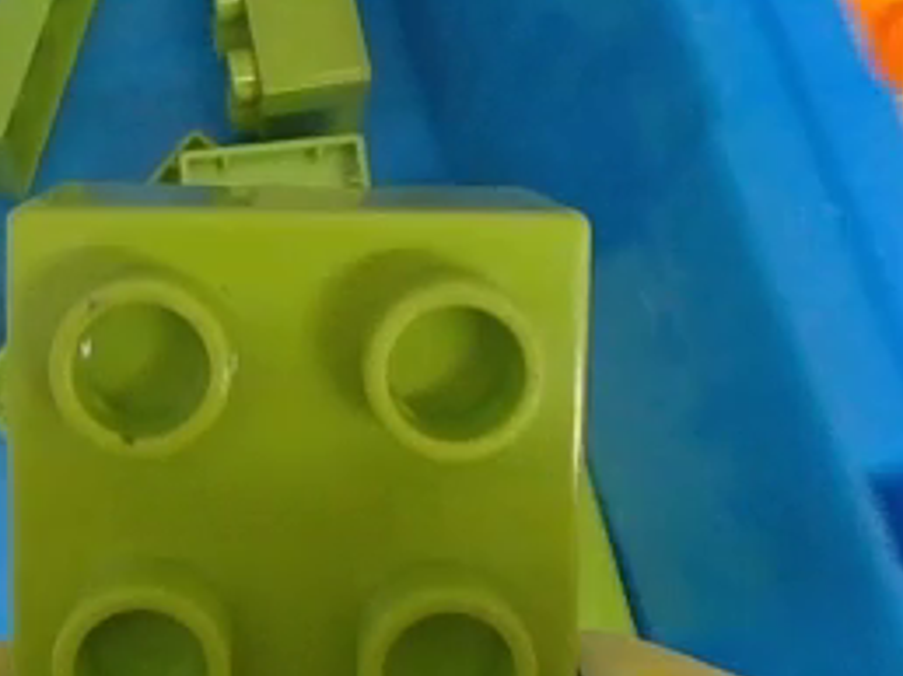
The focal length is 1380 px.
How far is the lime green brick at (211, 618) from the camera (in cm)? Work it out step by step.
Actual size ≈ 3.1 cm
Opposite edges: (15, 618), (575, 618)
Size in the image = 575 - 15 = 560 px
Depth = focal length · actual size / size in the image = 1380 · 3.1 / 560 = 7.6 cm
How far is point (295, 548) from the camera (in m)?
0.075
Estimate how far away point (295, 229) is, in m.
0.075
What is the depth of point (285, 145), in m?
0.242
